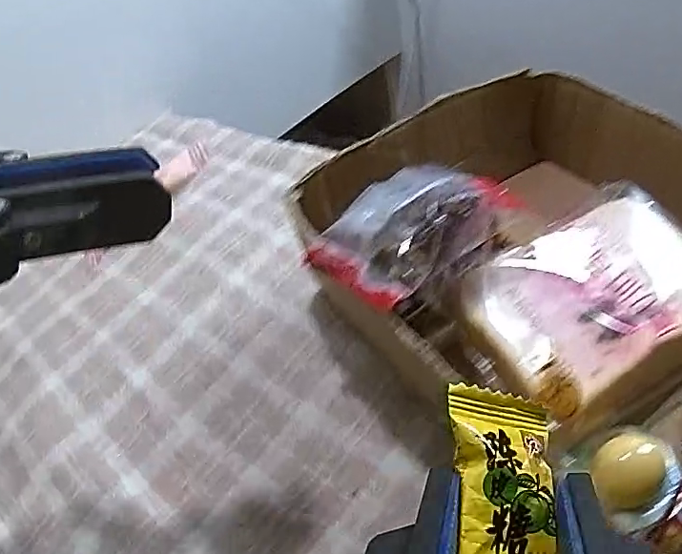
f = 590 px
Distance from camera: which is greater, the point at (x=306, y=226) or the pink-labelled bread pack at (x=594, y=307)? Use a full sentence.
Of the point at (x=306, y=226) and the pink-labelled bread pack at (x=594, y=307), the camera is farther from the point at (x=306, y=226).

At what distance from the camera does the yellow candy packet at (x=504, y=499) appear? Use a full sentence.
The yellow candy packet at (x=504, y=499) has a depth from the camera of 4.3 inches.

How much more distant than the point at (x=72, y=206) is the point at (x=133, y=504)? Use a full sentence.
In this image, the point at (x=133, y=504) is behind the point at (x=72, y=206) by roughly 4.1 inches.

Please report the distance between the lens and the point at (x=630, y=427). Tell me briefly.
The depth of the point at (x=630, y=427) is 7.6 inches.

camera to the point at (x=483, y=470) distance pls
Tell me briefly.
The camera depth at the point at (x=483, y=470) is 4.4 inches.

